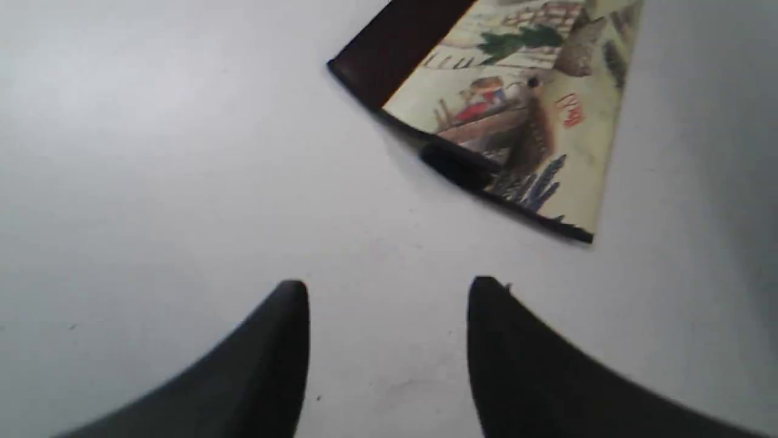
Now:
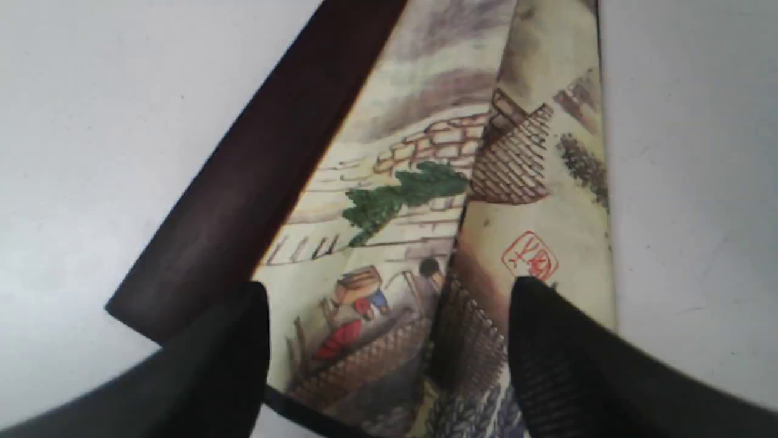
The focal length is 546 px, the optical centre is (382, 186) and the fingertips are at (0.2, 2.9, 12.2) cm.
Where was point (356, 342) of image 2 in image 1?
[484, 113]
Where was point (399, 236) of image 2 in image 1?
[517, 63]
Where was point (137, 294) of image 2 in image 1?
[345, 63]
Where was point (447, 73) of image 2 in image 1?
out of view
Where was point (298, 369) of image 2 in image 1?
[444, 123]
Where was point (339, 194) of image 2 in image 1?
[475, 34]
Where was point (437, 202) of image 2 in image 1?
[544, 48]
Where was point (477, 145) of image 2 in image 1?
[573, 22]
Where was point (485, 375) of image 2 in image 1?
[530, 166]
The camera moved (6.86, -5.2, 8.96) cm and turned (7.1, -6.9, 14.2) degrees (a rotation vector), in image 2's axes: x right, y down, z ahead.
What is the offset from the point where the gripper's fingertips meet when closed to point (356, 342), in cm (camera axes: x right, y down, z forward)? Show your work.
Same point in image 1: (484, 113)
Lens distortion: small
Without the rotation = (484, 113) rotated by (-7.1, 6.9, -14.2) degrees = (538, 148)
Parallax in y = 148 - 342 = -194 px
Pixels from centre = 148 - 186 = -38 px
Depth = (focal length × move down - pixels from centre × move ahead) / parallax = (546 × (-5.2) - (-38) × 8.96) / (-194) = (-2839.2 - (-340.48)) / (-194) = -2498.72 / (-194) = 12.9 cm
Right of the camera = (x - centre x) × depth / focal length = (356 - 382) × 12.9 / 546 = -0.6 cm
Down from the camera = (y - centre y) × depth / focal length = (342 - 186) × 12.9 / 546 = 3.7 cm
Offset = (right, down, depth) - fingertips = (-0.6, 3.7, 12.9) - (0.2, 2.9, 12.2) = (-0.8, 0.8, 0.7) cm
Is that point where the fingertips would close? yes
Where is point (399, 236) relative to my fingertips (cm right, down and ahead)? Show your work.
Same point in image 1: (517, 63)
Lens distortion: small
Without the rotation = (517, 63) rotated by (-7.1, 6.9, -14.2) degrees = (558, 91)
Parallax in x = 558 - 399 = 159 px
Pixels from centre = 558 - 382 = 176 px
Depth = (focal length × move right - pixels from centre × move ahead) / parallax = (546 × 6.86 - 176 × 8.96) / 159 = (3745.56 - 1576.96) / 159 = 2168.6 / 159 = 13.6 cm
Right of the camera = (x - centre x) × depth / focal length = (399 - 382) × 13.6 / 546 = 0.4 cm
Down from the camera = (y - centre y) × depth / focal length = (236 - 186) × 13.6 / 546 = 1.2 cm
Offset = (right, down, depth) - fingertips = (0.4, 1.2, 13.6) - (0.2, 2.9, 12.2) = (0.2, -1.7, 1.4) cm
Is that point where the fingertips would close? no
